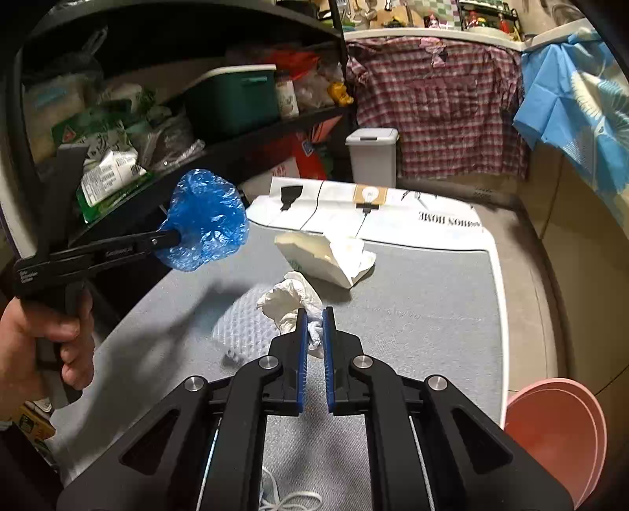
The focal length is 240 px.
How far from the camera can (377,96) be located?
2.833 ft

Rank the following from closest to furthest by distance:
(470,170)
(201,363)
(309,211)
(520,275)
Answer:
(201,363) < (309,211) < (520,275) < (470,170)

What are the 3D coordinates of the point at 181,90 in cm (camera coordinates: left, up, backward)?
(31.5, 39.4, -40.4)

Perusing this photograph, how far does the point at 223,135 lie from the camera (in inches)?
18.10

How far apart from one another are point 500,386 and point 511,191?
1.114 meters

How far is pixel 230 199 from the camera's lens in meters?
0.231

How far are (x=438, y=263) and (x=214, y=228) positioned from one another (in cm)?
26.8

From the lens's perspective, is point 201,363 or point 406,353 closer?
point 406,353

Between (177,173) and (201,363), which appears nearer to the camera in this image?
(201,363)

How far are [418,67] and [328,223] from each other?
88.3 centimetres

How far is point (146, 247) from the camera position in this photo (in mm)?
159

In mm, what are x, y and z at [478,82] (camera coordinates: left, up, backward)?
(-666, 711, -608)

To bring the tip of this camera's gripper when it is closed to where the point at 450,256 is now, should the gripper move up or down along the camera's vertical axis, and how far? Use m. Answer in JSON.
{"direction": "up", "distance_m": 0.038}

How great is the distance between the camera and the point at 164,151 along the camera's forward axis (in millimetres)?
354

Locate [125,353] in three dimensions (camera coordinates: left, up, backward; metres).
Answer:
(0.254, -0.129, -0.231)

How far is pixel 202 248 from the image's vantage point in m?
0.223

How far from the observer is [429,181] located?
1.028 meters

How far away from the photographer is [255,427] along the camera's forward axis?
49 millimetres

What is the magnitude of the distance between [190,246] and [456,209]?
15.68 inches

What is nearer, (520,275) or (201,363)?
(201,363)

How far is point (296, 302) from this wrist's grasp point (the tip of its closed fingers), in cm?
1.6

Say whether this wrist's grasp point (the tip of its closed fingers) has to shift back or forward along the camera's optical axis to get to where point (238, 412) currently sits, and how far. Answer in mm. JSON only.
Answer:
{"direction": "back", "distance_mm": 76}

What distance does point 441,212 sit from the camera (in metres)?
0.357

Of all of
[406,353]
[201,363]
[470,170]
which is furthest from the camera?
[470,170]

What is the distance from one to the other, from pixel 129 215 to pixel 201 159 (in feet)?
0.539

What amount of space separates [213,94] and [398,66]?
799 millimetres

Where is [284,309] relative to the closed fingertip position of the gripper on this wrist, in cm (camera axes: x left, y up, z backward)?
(1.8, 0.8, -0.4)
